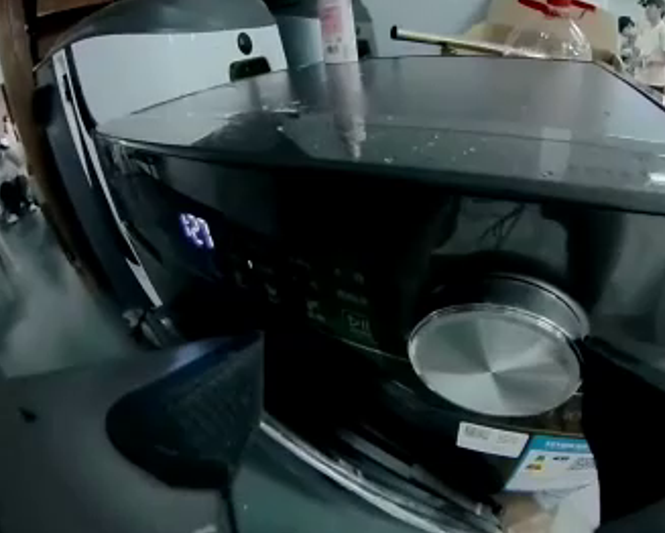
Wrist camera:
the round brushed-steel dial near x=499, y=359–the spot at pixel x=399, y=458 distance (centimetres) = 15
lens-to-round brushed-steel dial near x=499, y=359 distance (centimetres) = 9
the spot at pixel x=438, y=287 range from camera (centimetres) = 11
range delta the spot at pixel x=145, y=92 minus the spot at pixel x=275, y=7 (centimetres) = -35
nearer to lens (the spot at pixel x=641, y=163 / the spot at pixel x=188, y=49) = spot at pixel x=641, y=163
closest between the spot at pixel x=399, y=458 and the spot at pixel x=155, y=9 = spot at pixel x=399, y=458
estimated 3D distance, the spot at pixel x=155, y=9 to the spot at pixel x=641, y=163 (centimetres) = 78
